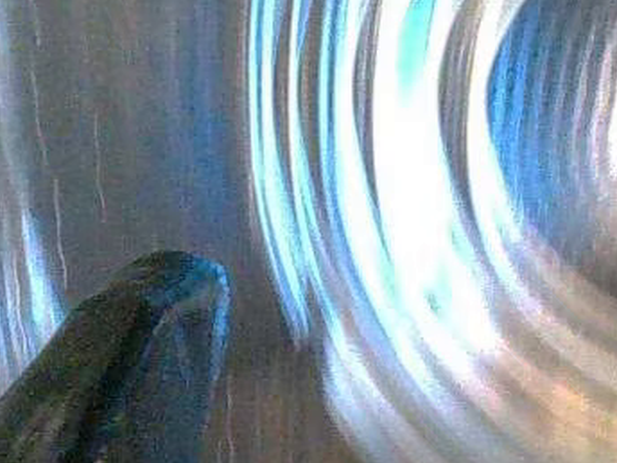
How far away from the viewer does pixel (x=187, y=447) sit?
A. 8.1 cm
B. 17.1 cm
A.

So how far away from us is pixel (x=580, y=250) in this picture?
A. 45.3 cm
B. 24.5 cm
A.

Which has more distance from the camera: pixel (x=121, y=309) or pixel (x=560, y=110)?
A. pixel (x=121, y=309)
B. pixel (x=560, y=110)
B.

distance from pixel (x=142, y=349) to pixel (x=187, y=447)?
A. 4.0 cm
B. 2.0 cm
B.

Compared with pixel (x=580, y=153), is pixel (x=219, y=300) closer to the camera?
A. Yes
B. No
A.

